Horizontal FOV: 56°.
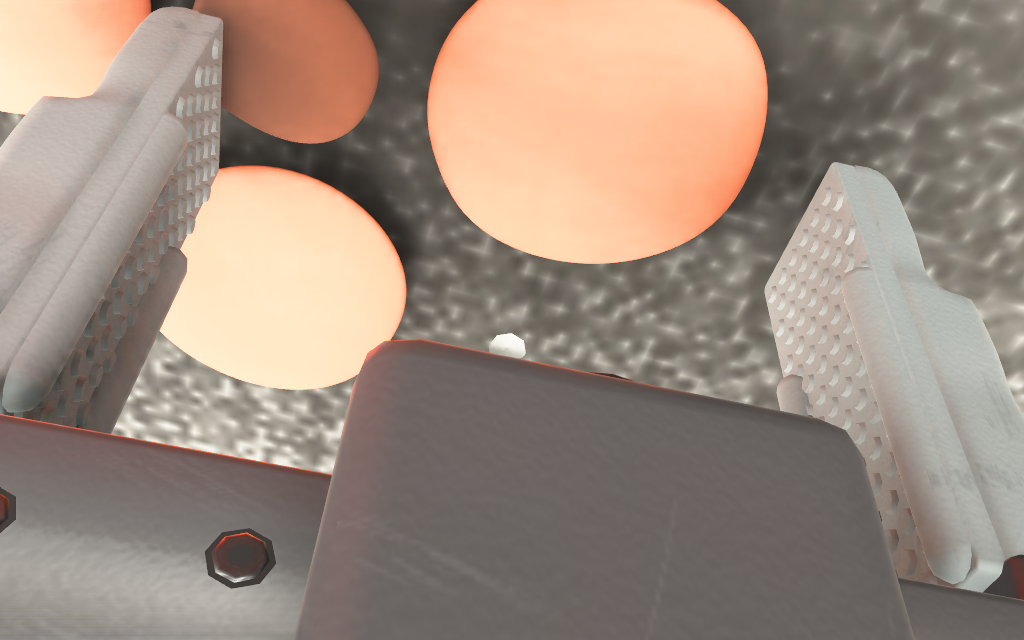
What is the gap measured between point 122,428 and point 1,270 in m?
0.145

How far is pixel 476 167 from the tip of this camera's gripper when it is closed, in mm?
9

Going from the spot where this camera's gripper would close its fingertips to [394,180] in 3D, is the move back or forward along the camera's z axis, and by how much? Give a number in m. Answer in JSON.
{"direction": "forward", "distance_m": 0.021}

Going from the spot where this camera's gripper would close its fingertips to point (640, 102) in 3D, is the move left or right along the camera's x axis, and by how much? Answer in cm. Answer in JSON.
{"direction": "right", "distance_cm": 1.9}

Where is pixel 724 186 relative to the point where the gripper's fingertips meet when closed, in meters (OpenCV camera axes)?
(0.034, 0.003, 0.004)

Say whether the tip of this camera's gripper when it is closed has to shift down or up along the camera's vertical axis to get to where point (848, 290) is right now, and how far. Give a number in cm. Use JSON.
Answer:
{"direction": "down", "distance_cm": 2.1}

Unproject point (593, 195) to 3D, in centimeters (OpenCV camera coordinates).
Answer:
(1.4, -2.1, 16.1)

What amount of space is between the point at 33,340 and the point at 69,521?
3.0 centimetres

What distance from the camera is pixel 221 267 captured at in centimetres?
17.9

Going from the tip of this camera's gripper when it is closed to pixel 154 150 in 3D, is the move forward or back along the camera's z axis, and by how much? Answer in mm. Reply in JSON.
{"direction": "back", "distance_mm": 40}

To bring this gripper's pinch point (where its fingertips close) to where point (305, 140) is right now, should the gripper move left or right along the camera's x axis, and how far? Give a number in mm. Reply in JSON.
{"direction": "left", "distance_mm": 35}

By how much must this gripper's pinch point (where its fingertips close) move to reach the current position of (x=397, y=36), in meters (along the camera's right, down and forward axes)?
(-0.020, -0.022, 0.003)

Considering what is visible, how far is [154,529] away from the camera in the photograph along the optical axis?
0.223 ft

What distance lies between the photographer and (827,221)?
14.9cm

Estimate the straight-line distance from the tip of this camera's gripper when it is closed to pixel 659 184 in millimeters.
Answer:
24

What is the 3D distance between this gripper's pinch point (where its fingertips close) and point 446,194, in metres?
0.026

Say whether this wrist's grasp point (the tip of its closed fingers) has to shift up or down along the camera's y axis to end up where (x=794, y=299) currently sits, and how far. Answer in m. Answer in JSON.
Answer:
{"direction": "down", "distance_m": 0.022}

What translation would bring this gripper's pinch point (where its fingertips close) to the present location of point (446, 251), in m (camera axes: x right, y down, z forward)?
(-0.014, 0.012, 0.030)

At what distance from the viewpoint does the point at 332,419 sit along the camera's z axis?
0.221 meters

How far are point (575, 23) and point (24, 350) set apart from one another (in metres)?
0.090
